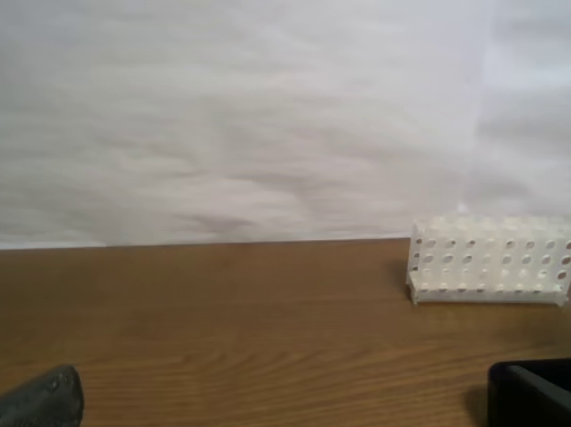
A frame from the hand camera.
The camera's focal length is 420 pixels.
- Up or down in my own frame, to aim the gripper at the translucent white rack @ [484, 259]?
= down
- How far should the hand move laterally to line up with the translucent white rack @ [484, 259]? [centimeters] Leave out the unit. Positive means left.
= -20.4
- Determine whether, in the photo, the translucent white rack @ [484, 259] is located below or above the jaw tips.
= above
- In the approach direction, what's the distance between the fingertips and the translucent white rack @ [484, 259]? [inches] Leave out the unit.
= 14.2
